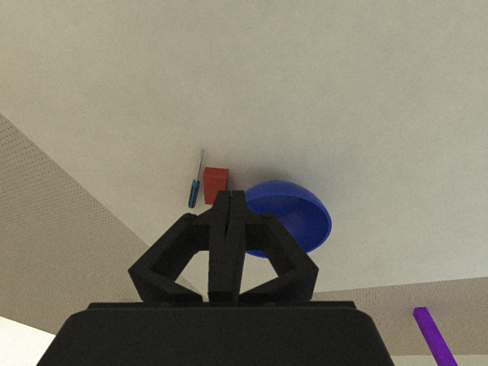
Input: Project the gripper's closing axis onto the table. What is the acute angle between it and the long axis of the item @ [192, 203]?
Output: Approx. 72°
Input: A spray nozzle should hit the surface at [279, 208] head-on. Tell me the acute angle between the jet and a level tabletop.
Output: Approx. 90°
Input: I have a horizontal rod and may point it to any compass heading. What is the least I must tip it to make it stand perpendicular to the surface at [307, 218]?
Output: Approx. 35°
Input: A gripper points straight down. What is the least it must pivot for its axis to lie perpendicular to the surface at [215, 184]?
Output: Approx. 0°
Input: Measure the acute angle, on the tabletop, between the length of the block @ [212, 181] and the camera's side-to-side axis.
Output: Approx. 86°
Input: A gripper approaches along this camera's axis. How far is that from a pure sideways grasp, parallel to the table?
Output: Approx. 50°
